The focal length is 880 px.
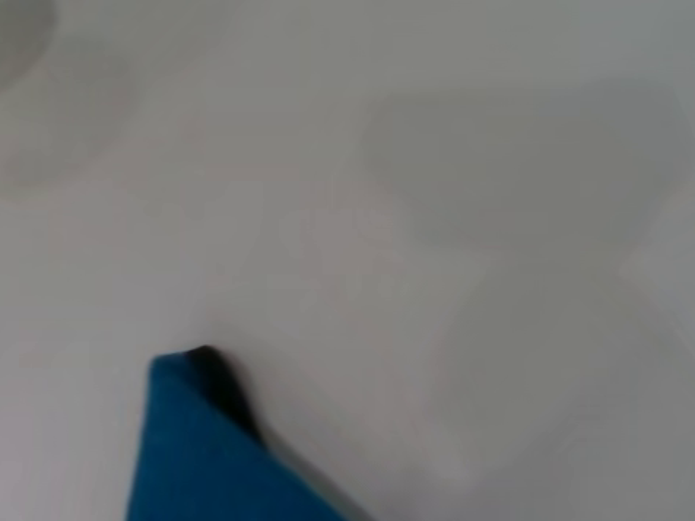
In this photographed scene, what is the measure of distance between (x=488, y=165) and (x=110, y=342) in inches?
5.20

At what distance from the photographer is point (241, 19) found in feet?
1.103

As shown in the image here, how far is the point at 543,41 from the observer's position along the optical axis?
1.001ft

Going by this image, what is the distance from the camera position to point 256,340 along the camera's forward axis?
10.64 inches

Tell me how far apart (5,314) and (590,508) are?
19.0 centimetres

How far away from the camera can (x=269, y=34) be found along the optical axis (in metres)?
0.330

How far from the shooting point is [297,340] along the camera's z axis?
26.7 centimetres

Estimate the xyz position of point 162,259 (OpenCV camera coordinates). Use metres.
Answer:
(-0.060, -0.001, 0.292)

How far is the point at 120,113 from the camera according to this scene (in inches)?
12.81

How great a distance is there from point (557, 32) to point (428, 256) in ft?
0.317

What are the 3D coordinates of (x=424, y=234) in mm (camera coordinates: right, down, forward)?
(24, -8, 280)

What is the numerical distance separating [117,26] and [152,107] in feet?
0.149

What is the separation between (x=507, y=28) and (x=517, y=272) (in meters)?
0.098

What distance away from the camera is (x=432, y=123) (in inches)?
11.76

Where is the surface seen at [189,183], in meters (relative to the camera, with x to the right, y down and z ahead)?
(-0.054, -0.026, 0.304)

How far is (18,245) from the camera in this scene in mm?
306

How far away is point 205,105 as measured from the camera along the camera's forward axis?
0.320 metres
